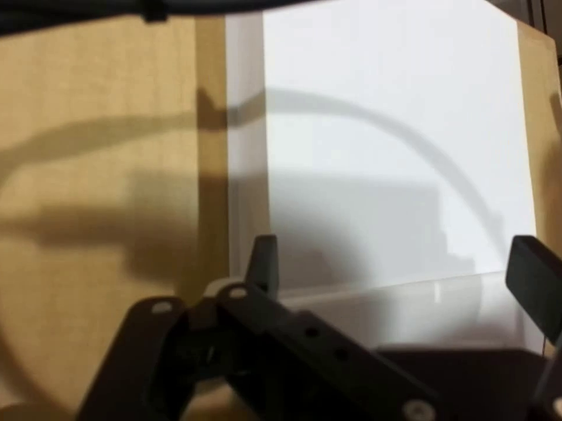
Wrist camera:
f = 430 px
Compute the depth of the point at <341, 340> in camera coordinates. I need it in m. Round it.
That's 0.09 m.
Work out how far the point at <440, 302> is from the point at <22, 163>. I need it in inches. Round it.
It comes to 8 in.
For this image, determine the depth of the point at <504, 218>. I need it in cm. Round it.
I'd estimate 29 cm.
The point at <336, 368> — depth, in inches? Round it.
The point at <336, 368> sits about 3 in away.
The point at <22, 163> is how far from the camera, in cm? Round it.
The point at <22, 163> sits about 15 cm away.
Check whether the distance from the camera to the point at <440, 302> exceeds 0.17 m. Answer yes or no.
yes
